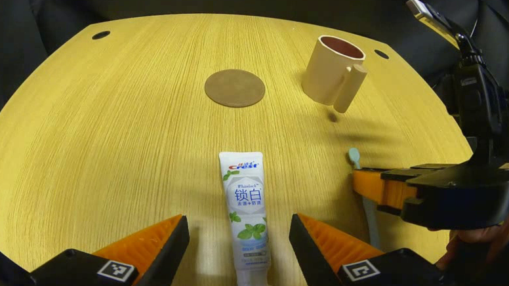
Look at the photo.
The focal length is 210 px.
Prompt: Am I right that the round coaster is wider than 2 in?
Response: Yes.

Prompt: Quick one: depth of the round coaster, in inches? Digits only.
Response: 12.0

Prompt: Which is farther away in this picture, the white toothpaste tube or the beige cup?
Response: beige cup

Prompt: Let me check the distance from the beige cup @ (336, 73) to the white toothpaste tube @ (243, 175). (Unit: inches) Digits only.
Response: 7.8

